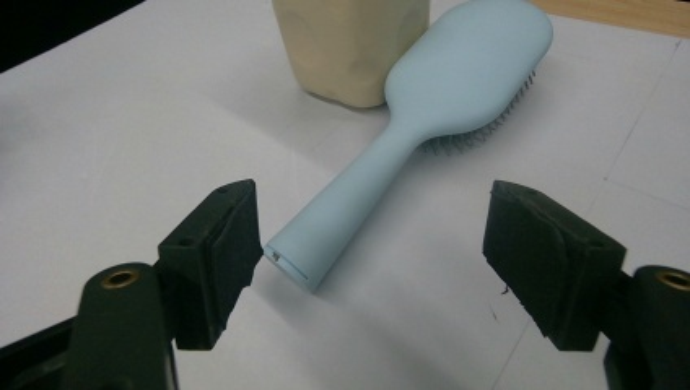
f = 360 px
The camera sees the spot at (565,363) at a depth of 13.6 cm.
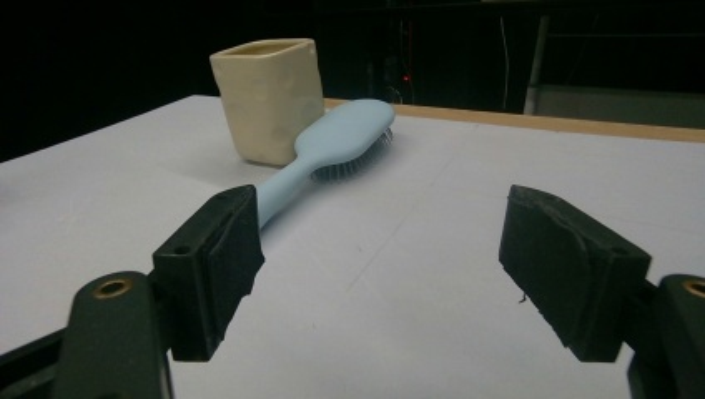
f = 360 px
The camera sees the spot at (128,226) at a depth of 29.2 cm.
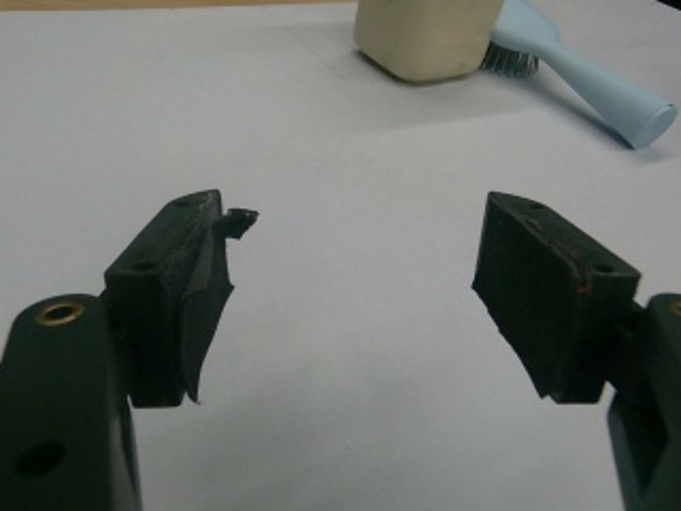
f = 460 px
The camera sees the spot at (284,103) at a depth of 28.8 cm.
